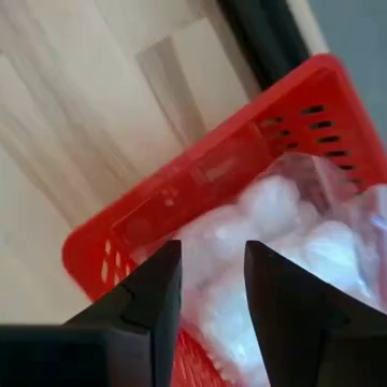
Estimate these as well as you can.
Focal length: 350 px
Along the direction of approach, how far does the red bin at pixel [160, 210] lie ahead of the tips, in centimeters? 5.6 centimeters.
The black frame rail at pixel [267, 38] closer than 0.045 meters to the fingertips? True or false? False.
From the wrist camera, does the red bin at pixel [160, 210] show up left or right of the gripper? Left.
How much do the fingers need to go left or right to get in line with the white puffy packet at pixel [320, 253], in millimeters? 44 millimeters right.
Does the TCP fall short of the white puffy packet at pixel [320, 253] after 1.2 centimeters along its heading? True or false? True.
